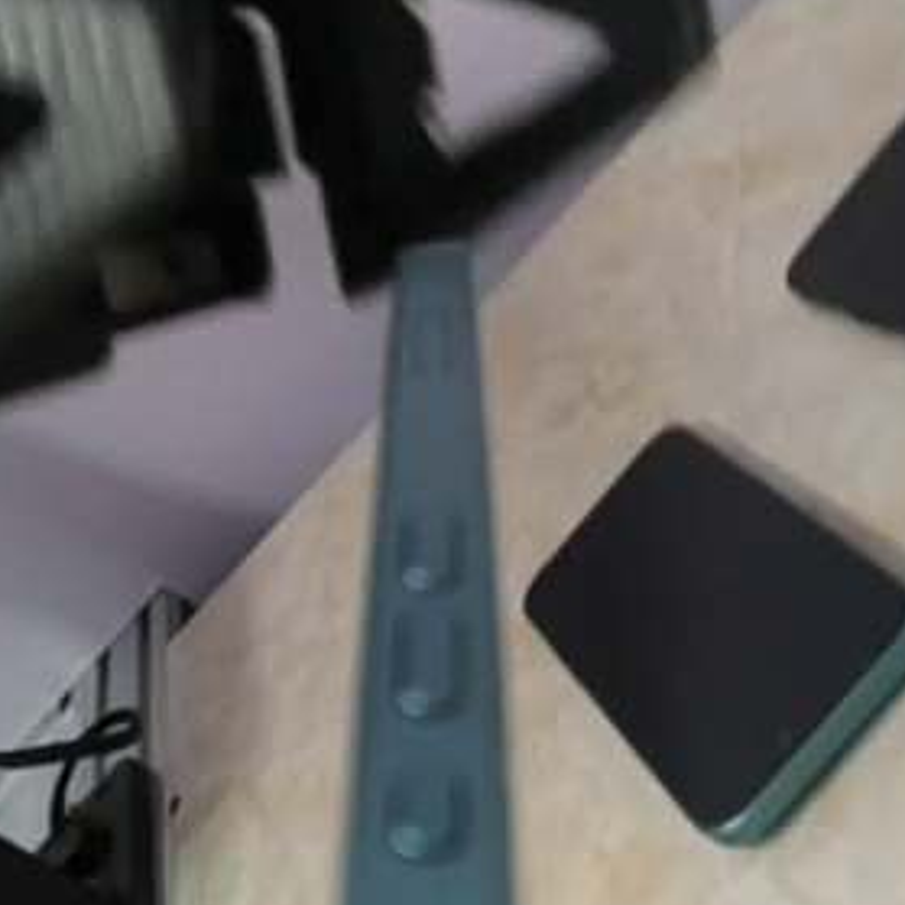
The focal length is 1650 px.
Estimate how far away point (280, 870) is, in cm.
51.6
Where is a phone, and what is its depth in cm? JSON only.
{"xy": [734, 634], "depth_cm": 38.7}
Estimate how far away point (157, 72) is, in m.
0.143
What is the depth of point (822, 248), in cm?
45.5
